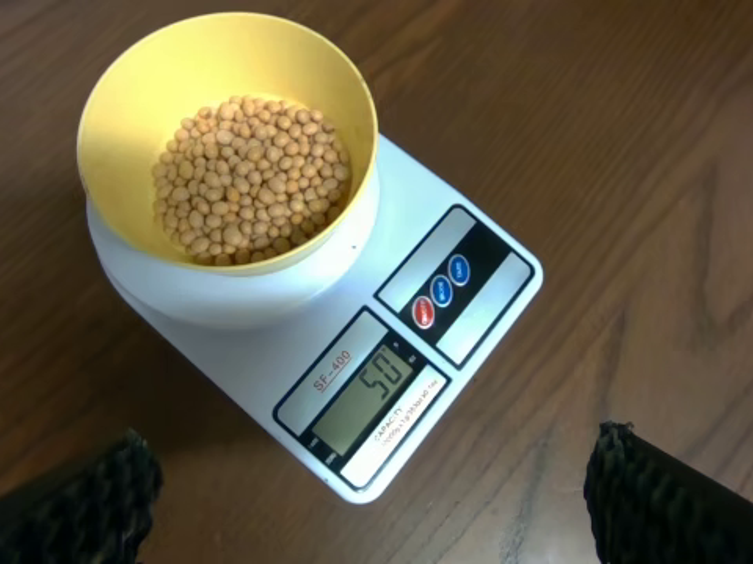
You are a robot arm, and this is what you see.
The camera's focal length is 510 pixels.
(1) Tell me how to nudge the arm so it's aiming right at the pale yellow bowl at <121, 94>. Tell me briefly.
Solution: Slide 10.9 cm to the left and 4.9 cm up.
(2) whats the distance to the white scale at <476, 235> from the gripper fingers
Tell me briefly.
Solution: About 18.5 cm.
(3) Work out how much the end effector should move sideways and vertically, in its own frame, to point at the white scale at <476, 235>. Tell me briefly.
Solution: Shift 5.1 cm to the right and 2.2 cm down.
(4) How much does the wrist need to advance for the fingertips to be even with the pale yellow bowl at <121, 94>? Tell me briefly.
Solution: Still 15.8 cm.
